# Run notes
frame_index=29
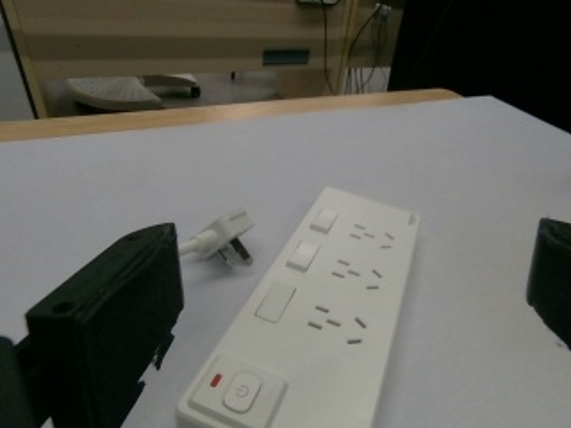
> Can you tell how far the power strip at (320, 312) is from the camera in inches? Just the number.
8.8
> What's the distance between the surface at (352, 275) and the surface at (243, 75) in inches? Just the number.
92.0
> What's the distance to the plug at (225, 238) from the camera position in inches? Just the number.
10.2
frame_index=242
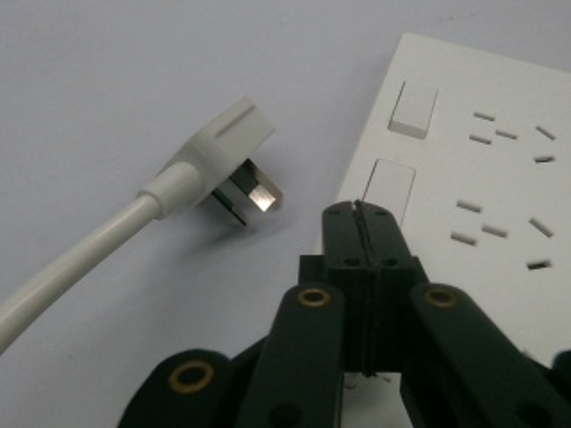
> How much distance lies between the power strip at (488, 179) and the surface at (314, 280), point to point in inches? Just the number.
3.2
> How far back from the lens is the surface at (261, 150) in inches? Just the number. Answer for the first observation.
16.8
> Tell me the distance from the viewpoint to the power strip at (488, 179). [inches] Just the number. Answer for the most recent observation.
5.0
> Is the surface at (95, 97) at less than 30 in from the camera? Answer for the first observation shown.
no
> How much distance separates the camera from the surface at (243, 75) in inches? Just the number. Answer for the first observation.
94.2
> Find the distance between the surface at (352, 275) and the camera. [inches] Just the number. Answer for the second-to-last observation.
9.8
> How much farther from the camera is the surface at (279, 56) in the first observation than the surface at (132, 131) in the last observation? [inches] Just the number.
54.6
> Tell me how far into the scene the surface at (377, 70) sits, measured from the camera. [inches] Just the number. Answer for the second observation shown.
7.7
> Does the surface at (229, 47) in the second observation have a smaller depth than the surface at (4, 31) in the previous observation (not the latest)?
yes
